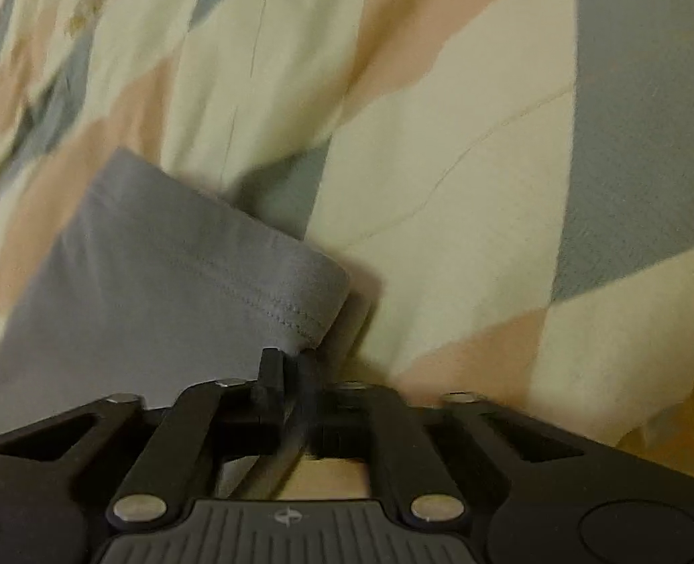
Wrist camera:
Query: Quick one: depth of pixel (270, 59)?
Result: ~9.4 inches
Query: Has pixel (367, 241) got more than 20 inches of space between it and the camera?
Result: no
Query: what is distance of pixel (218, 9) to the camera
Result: ~10.5 inches
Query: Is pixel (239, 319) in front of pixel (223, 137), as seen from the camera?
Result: yes
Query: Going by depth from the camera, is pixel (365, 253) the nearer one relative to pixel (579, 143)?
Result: no
